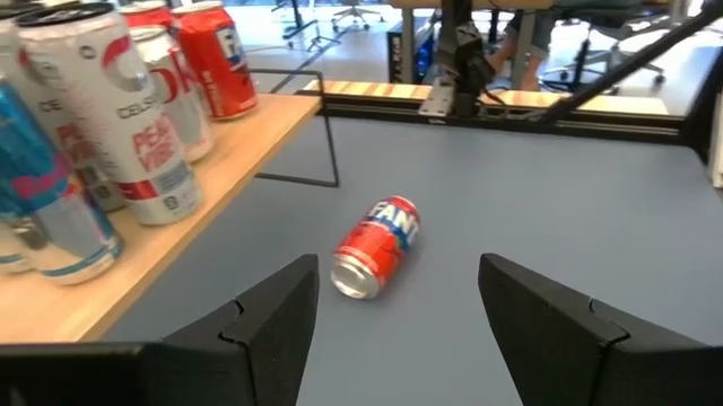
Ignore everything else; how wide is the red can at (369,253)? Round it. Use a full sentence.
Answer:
Side to side, the width of the red can at (369,253) is about 0.06 metres.
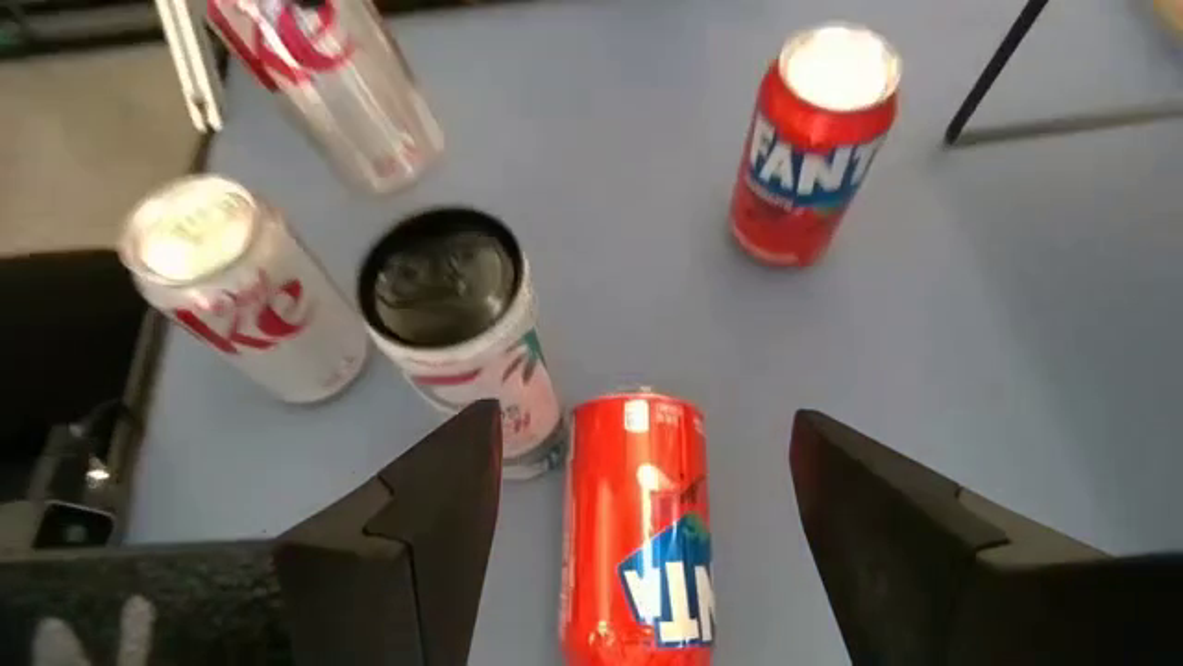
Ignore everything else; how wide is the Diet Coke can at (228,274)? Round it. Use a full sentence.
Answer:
Side to side, the width of the Diet Coke can at (228,274) is about 0.06 metres.
